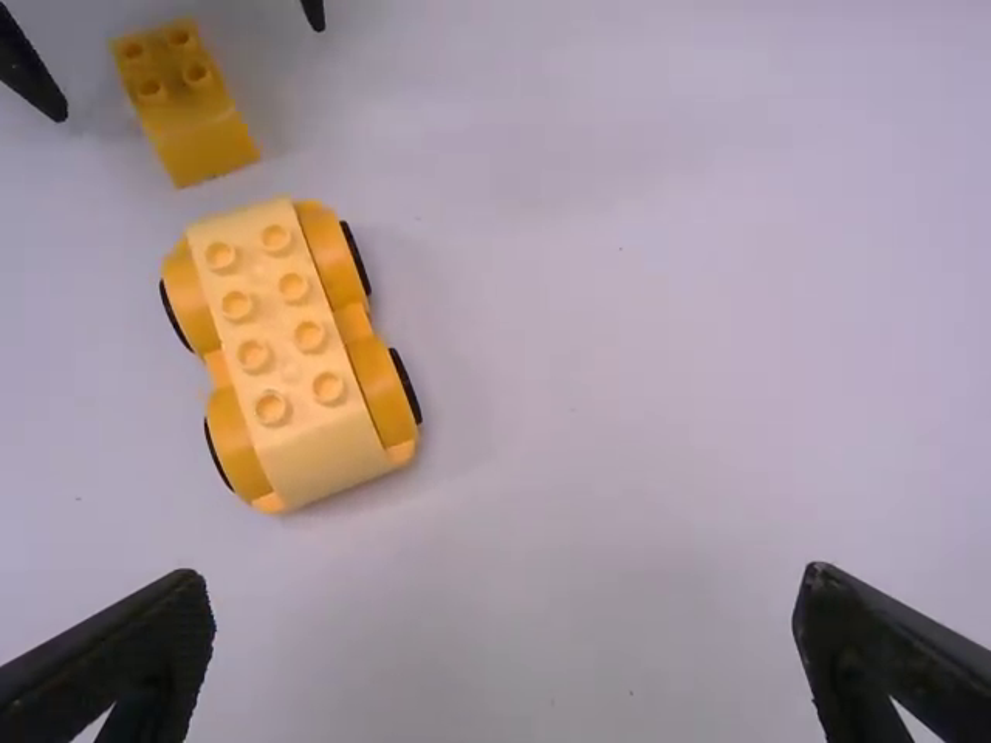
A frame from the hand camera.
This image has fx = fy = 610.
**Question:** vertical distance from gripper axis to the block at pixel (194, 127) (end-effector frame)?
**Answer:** Estimate: 6.0 cm up.

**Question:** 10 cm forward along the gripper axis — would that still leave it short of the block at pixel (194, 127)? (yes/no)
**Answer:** Yes.

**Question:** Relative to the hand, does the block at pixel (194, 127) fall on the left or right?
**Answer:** My answer: left.

